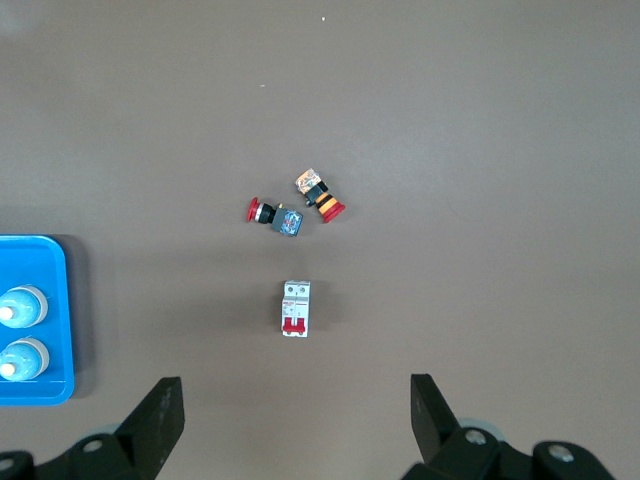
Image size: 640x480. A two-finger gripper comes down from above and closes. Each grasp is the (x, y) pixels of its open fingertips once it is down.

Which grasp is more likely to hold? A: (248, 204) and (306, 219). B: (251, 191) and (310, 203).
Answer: A

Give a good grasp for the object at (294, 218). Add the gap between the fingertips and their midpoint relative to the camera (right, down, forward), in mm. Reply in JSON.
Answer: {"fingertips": [[270, 233], [282, 198]], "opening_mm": 55, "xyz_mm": [-68, -38, 575]}

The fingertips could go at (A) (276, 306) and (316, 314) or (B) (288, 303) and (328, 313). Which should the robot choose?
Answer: A

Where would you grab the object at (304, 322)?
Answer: [[276, 305], [315, 307]]

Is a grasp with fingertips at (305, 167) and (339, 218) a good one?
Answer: Yes

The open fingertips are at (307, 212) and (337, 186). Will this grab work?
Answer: Yes

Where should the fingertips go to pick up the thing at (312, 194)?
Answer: [[305, 207], [333, 184]]

